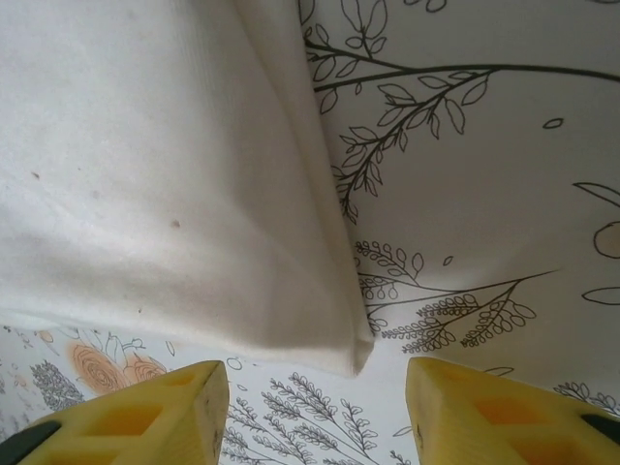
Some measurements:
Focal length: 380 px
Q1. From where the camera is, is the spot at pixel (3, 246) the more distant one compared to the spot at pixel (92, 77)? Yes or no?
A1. yes

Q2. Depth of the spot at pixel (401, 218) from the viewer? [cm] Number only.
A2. 9

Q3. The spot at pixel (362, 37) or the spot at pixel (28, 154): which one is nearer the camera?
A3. spot at pixel (362, 37)

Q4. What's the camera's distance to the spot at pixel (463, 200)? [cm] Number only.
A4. 8

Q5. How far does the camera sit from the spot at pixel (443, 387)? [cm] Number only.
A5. 7

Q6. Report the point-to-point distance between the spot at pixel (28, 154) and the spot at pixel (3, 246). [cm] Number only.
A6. 5

